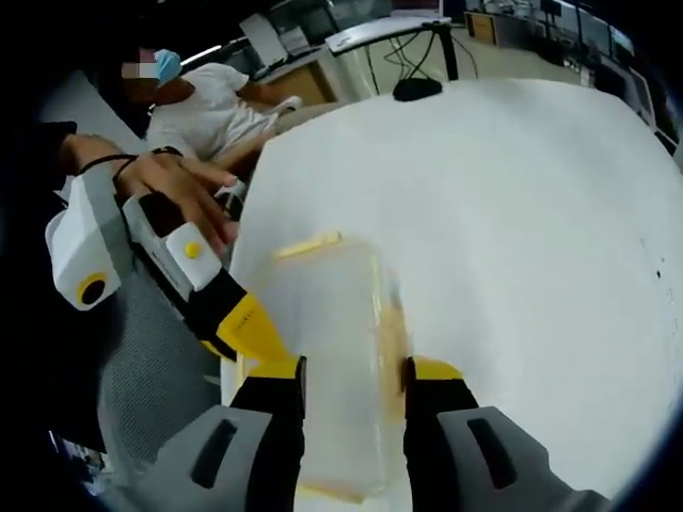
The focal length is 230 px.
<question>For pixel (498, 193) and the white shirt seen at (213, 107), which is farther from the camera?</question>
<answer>the white shirt seen at (213, 107)</answer>
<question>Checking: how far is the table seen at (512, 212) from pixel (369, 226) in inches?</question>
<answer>approximately 6.2 inches</answer>
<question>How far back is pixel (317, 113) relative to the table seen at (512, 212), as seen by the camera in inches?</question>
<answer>approximately 21.4 inches</answer>
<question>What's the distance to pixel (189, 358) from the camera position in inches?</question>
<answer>approximately 9.7 inches</answer>
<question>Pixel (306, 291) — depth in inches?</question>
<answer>approximately 9.2 inches</answer>
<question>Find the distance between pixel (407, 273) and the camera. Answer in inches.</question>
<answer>approximately 8.0 inches</answer>
